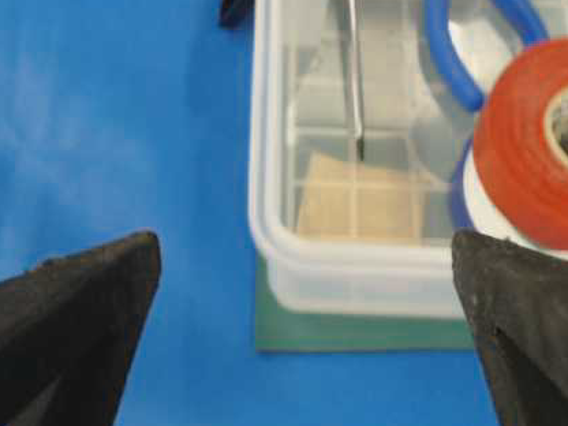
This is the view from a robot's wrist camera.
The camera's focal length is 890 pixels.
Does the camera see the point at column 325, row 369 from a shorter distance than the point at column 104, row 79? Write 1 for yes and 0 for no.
1
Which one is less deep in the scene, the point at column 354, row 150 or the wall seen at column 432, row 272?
The wall seen at column 432, row 272.
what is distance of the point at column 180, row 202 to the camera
About 36.1 centimetres.
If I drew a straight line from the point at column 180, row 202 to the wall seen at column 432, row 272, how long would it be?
About 12.8 centimetres.
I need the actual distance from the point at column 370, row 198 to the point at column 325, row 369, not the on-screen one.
About 7.5 centimetres.
